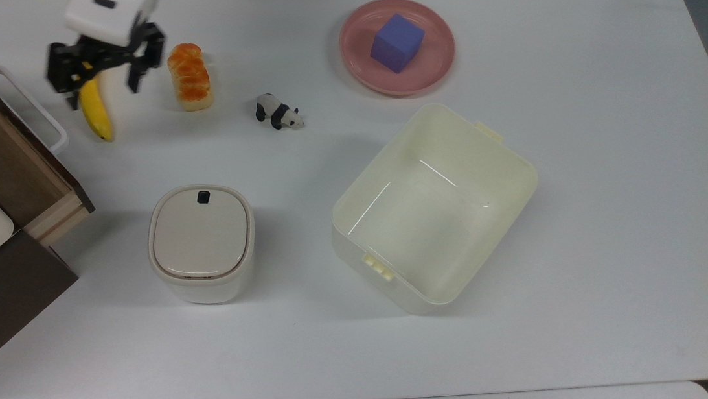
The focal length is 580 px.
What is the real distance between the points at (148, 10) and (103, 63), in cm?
10.6
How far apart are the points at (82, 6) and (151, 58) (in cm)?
18.9
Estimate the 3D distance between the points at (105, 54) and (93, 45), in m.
0.020
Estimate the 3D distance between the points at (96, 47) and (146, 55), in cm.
10.1
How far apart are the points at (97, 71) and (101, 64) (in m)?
0.013
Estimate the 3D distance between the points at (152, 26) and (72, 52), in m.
0.111
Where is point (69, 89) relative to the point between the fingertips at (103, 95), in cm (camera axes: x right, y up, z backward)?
-2.0, -0.1, 6.4
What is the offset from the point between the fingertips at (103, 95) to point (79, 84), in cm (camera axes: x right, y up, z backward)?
-0.7, 0.5, 6.7
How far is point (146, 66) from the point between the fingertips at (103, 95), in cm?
7.1
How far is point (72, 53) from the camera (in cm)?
66.5
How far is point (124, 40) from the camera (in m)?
0.582
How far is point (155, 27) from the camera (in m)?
0.731
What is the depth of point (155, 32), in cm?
72.7
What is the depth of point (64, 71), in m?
0.668
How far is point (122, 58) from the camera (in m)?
0.715
